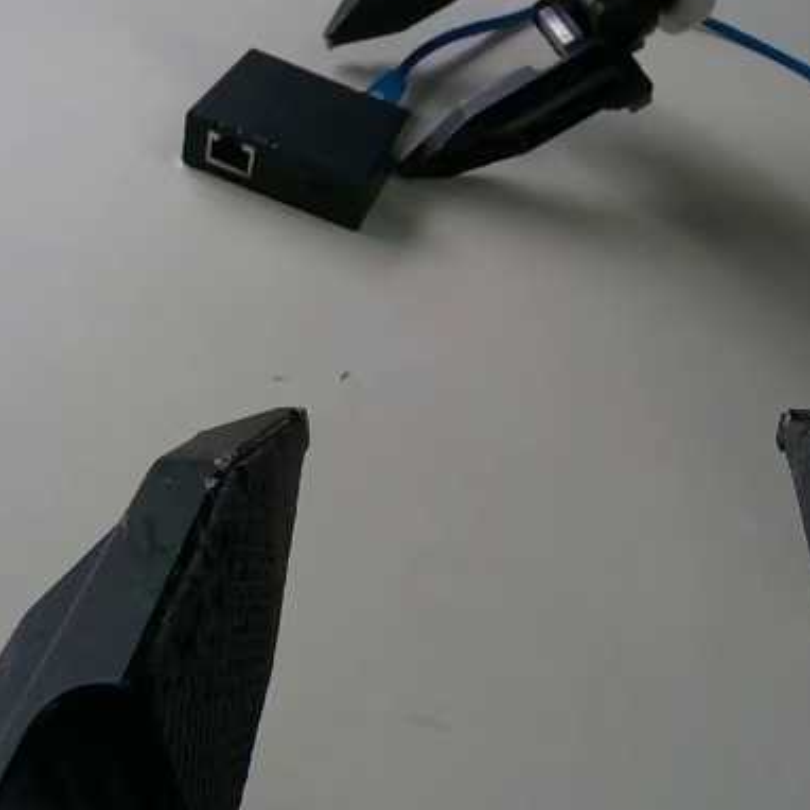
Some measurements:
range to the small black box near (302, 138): 24.2 centimetres
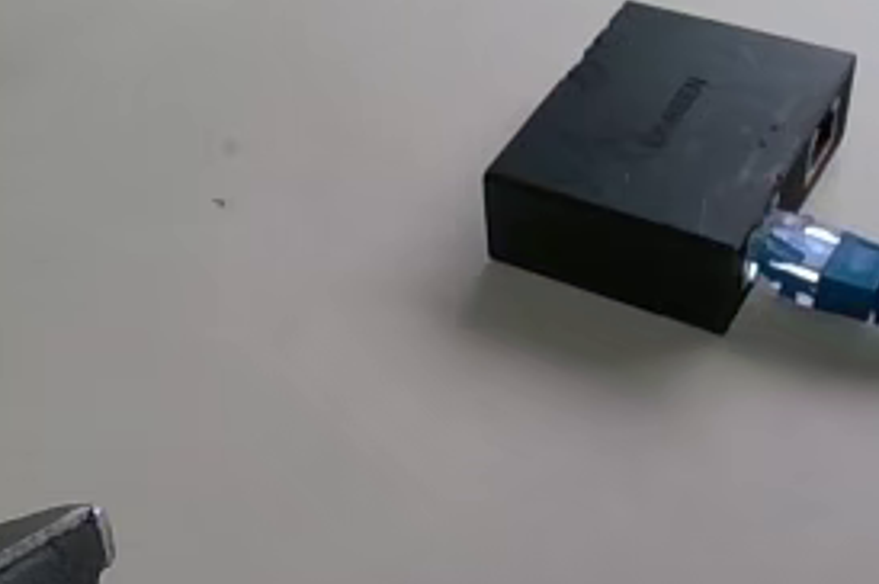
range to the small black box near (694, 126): 20.8 centimetres
